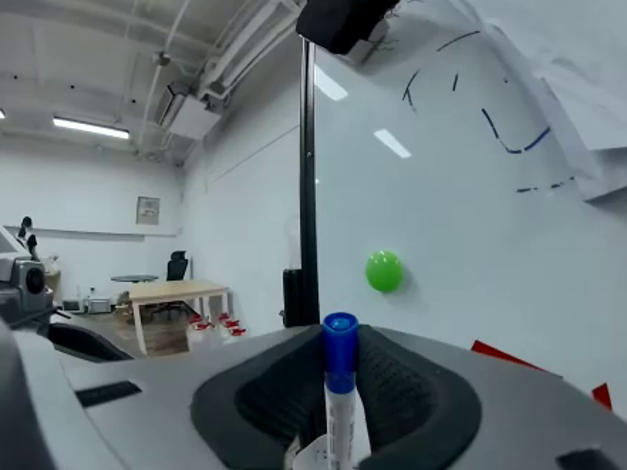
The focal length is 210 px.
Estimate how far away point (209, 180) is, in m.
2.816
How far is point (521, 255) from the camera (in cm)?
10.3
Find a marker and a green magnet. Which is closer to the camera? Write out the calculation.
Marker: at (340, 415), depth ≈ 10.3 cm
Green magnet: at (386, 272), depth ≈ 14.4 cm
Comparison: 10.3 < 14.4
Answer: marker
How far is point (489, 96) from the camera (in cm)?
11.5
